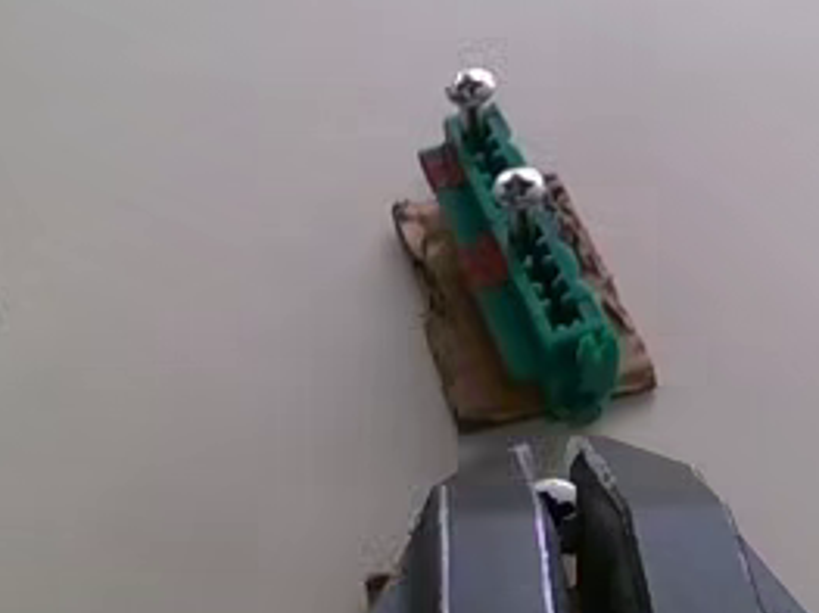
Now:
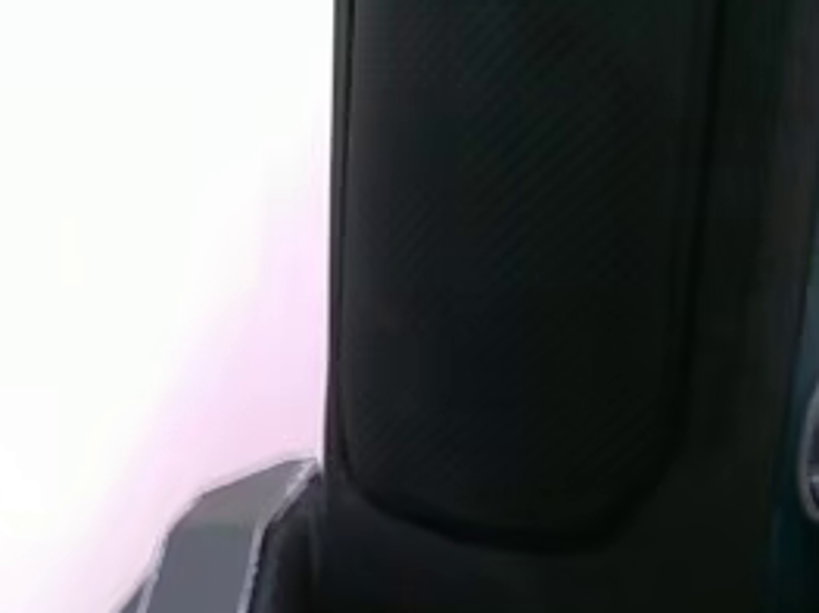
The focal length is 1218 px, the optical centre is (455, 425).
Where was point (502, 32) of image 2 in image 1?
moved
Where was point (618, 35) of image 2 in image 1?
moved
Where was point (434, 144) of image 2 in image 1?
moved
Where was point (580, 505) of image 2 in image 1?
moved
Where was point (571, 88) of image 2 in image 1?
moved
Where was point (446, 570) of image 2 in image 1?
moved
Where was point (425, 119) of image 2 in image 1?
moved
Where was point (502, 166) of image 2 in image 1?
moved
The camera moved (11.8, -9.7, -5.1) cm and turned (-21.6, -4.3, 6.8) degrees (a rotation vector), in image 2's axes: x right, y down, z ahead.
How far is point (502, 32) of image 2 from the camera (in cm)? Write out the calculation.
Same point in image 1: it moved, so can't triangulate
Depth by eye ≈ 6.5 cm
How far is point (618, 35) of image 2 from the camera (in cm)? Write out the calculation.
Same point in image 1: it moved, so can't triangulate
Depth by eye ≈ 6.3 cm
